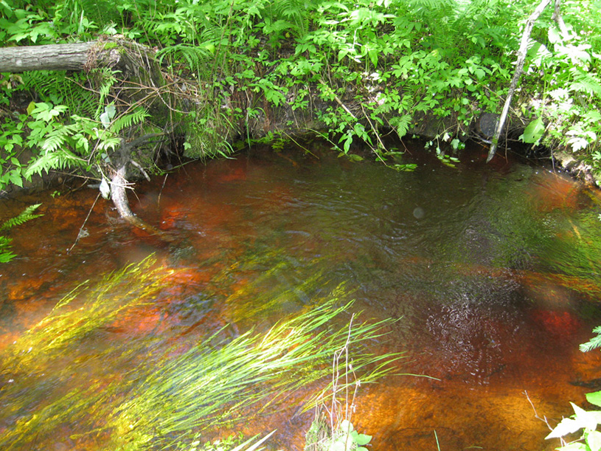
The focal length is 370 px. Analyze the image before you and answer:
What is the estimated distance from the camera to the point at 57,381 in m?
2.41

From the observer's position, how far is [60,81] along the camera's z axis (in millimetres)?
4012

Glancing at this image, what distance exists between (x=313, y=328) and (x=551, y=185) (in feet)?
13.8

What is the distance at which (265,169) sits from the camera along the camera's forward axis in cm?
519

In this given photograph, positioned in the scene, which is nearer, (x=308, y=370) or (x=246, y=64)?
(x=308, y=370)

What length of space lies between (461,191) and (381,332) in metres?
2.73

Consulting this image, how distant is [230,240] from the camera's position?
12.5 feet

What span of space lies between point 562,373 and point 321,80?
4.43 meters

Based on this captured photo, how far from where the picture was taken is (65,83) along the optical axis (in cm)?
405

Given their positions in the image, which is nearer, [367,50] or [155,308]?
[155,308]

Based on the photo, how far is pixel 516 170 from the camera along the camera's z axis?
211 inches

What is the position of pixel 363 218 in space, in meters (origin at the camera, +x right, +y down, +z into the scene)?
(0.72, -0.09, 4.22)

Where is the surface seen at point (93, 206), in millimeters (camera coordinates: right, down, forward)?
(-2319, -215, 4088)

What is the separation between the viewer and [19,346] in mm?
2648

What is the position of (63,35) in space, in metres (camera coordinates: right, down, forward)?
(-2.75, -2.19, 4.23)

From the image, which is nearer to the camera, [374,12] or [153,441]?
[153,441]

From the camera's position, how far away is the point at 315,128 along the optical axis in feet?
19.6

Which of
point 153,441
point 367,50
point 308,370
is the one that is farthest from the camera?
point 367,50

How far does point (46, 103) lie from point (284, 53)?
10.7ft

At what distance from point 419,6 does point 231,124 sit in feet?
9.30

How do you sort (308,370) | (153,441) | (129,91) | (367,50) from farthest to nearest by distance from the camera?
(367,50) > (129,91) > (308,370) > (153,441)

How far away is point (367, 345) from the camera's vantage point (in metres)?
2.75

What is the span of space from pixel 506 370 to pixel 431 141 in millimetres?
4008
